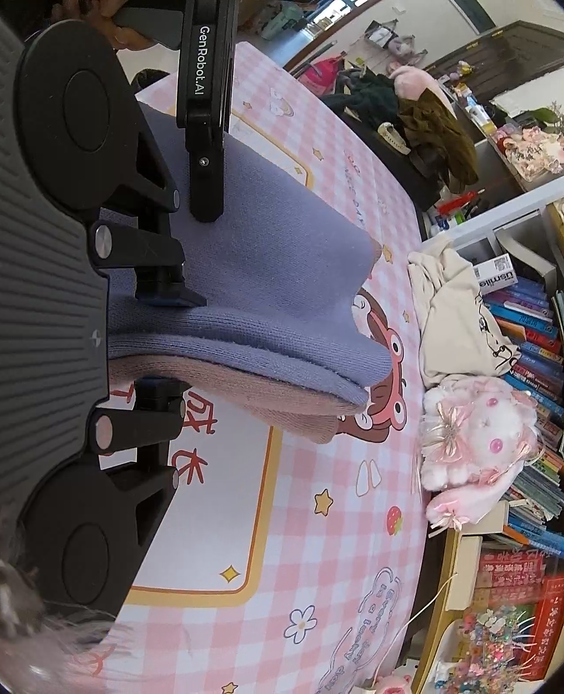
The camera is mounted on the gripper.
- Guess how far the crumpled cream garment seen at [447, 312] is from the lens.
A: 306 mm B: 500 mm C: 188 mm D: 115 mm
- B
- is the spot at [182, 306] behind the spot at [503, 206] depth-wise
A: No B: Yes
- A
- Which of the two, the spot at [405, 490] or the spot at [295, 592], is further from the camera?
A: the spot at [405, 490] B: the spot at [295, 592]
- A
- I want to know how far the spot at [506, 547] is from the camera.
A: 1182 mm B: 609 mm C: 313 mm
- C
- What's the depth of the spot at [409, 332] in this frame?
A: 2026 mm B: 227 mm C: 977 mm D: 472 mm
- D
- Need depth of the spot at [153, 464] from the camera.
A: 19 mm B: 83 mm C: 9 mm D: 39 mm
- B
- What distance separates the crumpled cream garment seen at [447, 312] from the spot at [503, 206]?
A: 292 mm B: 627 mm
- A
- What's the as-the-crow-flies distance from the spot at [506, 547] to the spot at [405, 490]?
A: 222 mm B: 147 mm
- A
